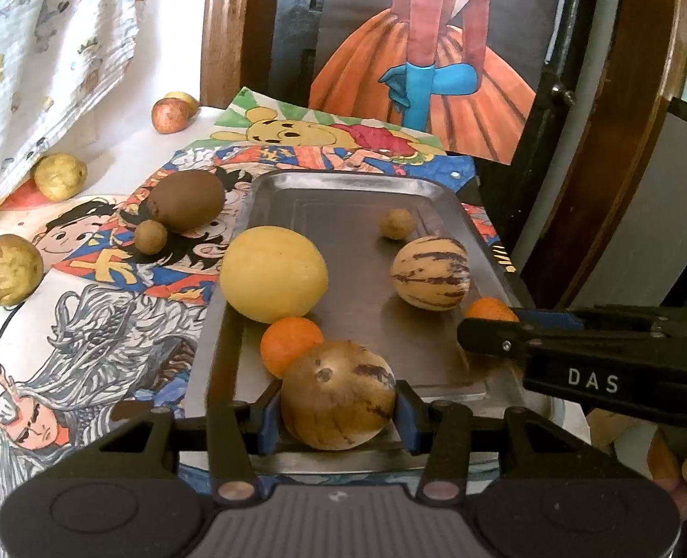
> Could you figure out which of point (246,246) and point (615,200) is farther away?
Point (615,200)
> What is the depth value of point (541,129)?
Approx. 84.0 centimeters
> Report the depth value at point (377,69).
Approx. 72.7 centimeters
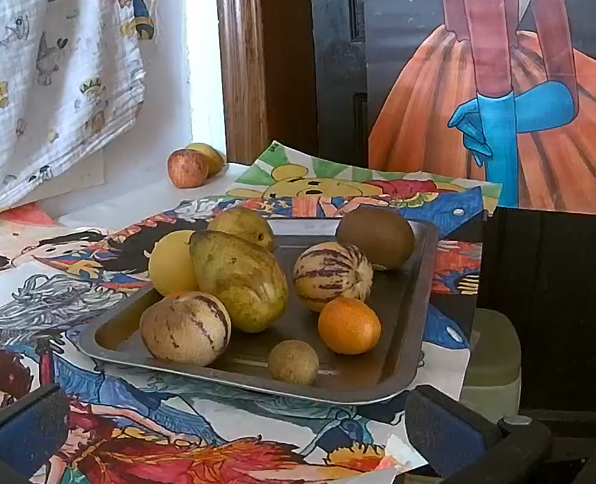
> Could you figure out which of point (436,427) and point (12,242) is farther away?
Point (12,242)
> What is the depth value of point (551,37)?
Approx. 85.3 centimeters
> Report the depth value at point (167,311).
Approx. 27.8 centimeters
